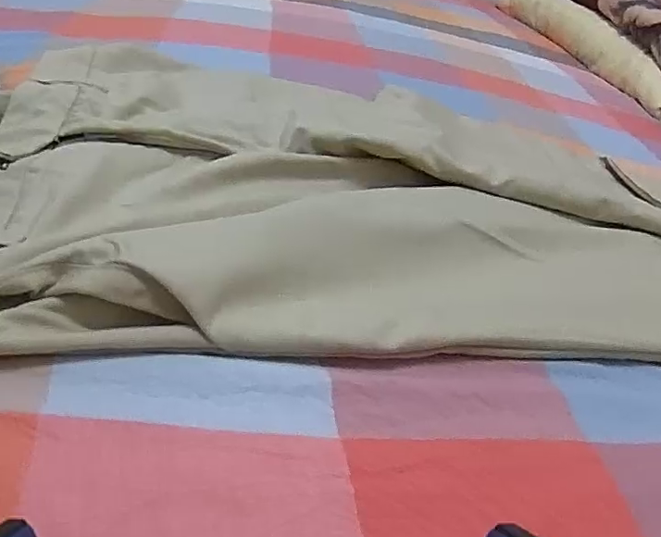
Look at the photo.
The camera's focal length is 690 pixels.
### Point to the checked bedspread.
(194, 492)

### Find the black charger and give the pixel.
black charger not visible

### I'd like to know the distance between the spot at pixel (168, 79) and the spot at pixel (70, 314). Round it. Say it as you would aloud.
twenty-seven centimetres

